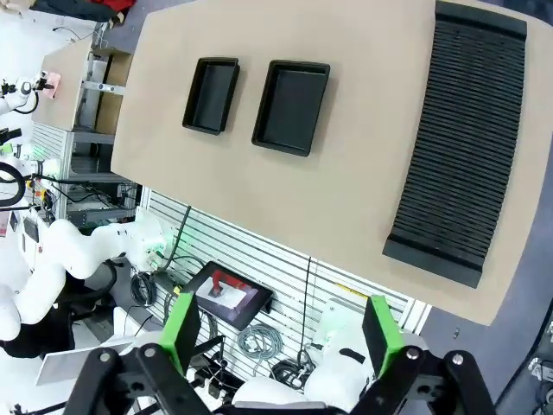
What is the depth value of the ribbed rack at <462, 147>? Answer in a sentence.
The camera is separated from the ribbed rack at <462, 147> by 444 mm.
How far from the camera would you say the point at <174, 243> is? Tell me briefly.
The point at <174, 243> sits 1035 mm from the camera.
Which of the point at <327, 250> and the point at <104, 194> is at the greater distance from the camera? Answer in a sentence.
Between the point at <327, 250> and the point at <104, 194>, the more distant from the lens is the point at <104, 194>.
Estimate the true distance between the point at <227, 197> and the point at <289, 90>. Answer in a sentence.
The point at <227, 197> and the point at <289, 90> sit about 288 mm from each other.
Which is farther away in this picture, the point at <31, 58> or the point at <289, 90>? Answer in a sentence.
As for the point at <31, 58> and the point at <289, 90>, the farther away is the point at <31, 58>.
